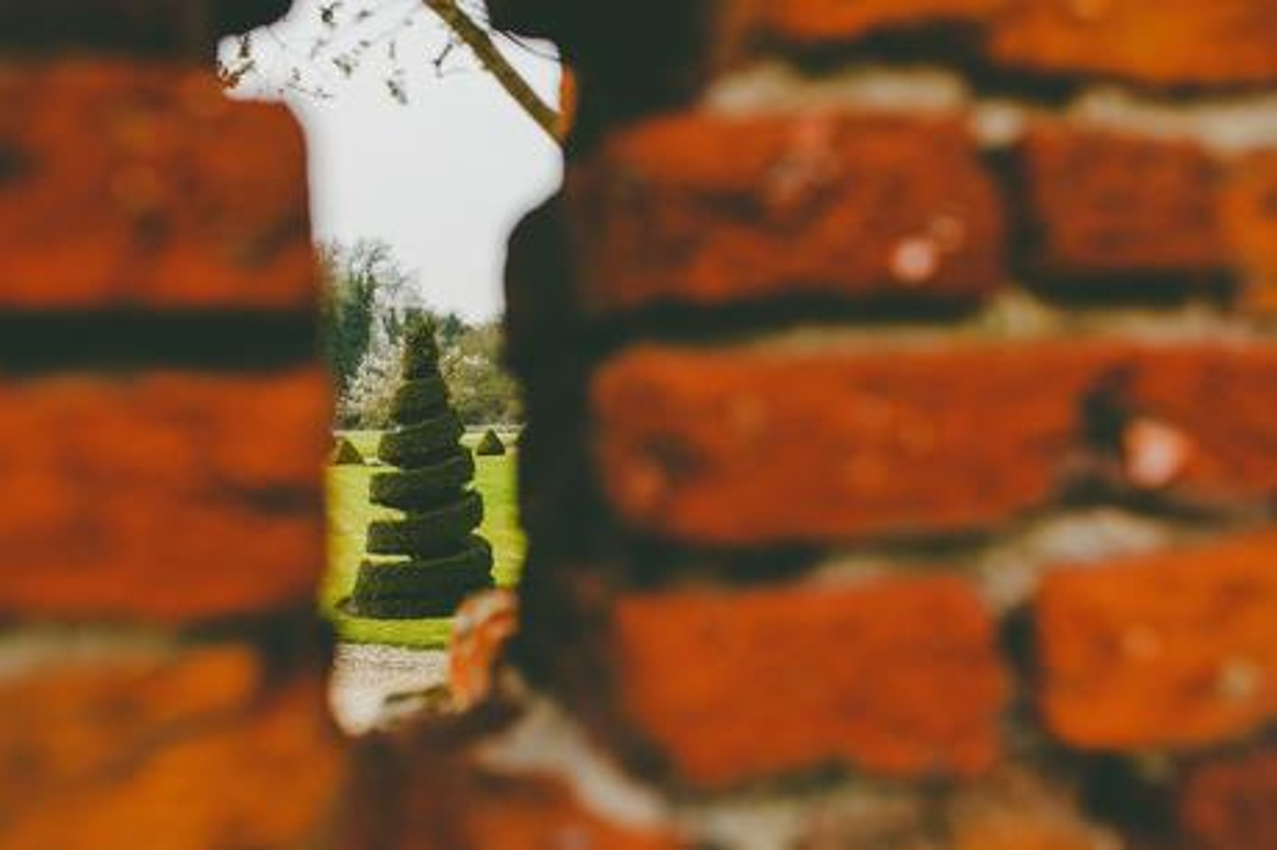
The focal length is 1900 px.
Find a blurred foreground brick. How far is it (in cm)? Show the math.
Pixel: (787, 215)
Edges: (576, 215), (998, 209)
Apparent size = √((998 - 576)² + (215 - 209)²) = 422 px
Physical size ≈ 19.0 cm
Depth = focal length · physical size / apparent size = 1900 · 19.0 / 422 = 85.5 cm
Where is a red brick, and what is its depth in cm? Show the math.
Pixel: (839, 440)
Edges: (601, 451), (1078, 423)
Apparent size = √((1078 - 601)² + (451 - 423)²) = 478 px
Physical size ≈ 21.5 cm
Depth = focal length · physical size / apparent size = 1900 · 21.5 / 478 = 85.5 cm
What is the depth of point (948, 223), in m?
0.857
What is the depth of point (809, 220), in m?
0.853
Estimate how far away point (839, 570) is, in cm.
85.8
